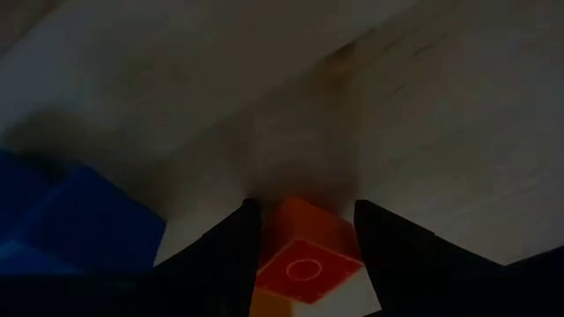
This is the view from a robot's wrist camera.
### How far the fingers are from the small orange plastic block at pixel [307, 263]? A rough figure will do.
roughly 2 centimetres

